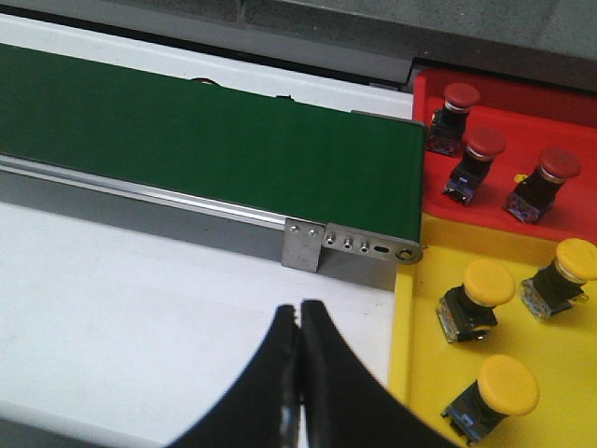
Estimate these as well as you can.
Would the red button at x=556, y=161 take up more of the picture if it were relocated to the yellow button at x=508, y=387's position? yes
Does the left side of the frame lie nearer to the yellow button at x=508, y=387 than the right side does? no
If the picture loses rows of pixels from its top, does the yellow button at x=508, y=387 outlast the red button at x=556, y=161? yes
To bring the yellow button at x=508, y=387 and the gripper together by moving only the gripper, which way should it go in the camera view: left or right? right
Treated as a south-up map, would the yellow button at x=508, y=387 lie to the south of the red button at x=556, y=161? no
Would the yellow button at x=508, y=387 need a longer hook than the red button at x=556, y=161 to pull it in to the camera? no
